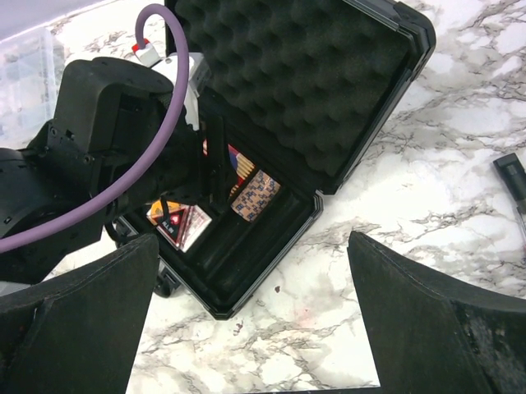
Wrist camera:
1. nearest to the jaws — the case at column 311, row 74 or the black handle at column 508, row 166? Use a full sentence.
Of the case at column 311, row 74 and the black handle at column 508, row 166, the one the claw is nearest to is the case.
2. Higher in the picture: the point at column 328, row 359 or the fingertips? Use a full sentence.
The fingertips are higher in the picture.
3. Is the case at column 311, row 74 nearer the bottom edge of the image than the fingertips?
No.
